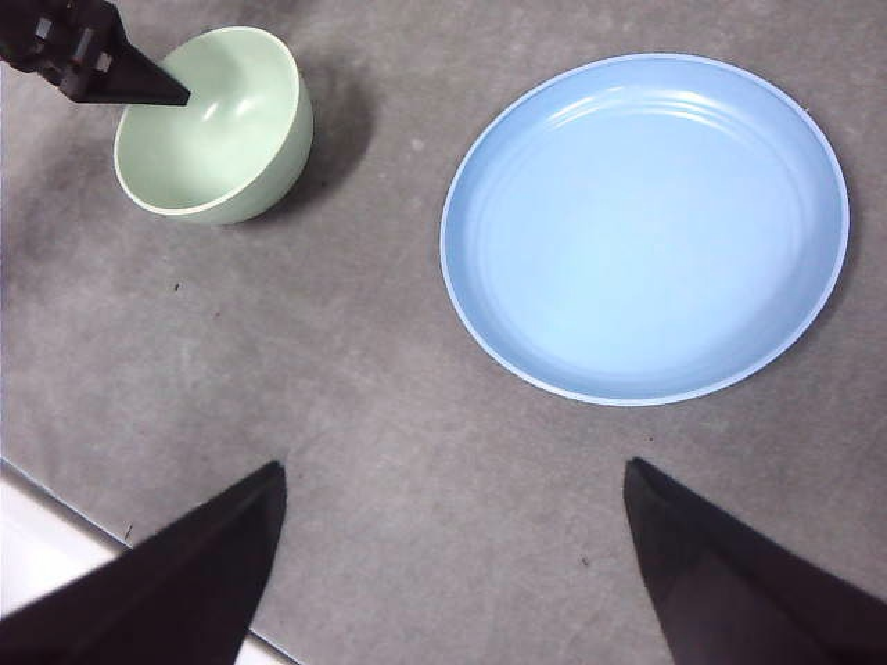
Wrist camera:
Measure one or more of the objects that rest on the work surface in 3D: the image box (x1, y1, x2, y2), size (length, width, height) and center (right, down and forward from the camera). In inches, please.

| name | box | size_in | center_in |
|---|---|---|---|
| blue plate | [441, 54, 850, 405] | [7.6, 7.6, 0.9] | [3.9, -2.2, 13.1] |

